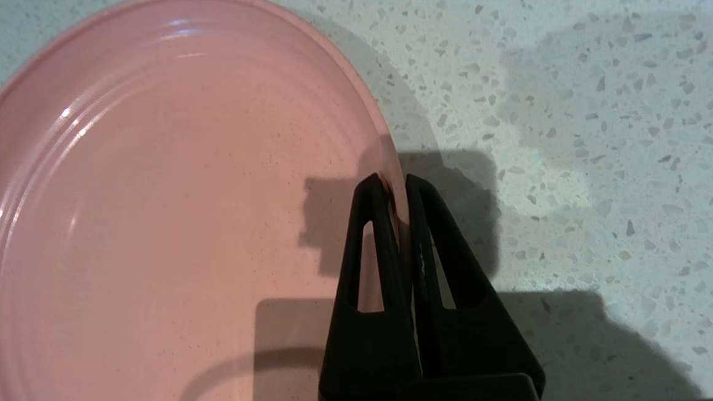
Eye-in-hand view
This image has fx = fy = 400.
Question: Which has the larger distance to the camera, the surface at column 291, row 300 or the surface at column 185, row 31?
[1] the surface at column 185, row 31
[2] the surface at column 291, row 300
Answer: 1

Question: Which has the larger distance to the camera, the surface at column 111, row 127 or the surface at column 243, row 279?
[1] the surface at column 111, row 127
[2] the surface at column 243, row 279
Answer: 1

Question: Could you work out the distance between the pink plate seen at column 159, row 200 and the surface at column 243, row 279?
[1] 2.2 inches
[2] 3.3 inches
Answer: 1

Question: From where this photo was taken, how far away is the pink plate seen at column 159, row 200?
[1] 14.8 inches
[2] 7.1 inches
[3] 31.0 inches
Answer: 2

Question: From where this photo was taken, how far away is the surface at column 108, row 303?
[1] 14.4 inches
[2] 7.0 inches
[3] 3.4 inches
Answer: 2

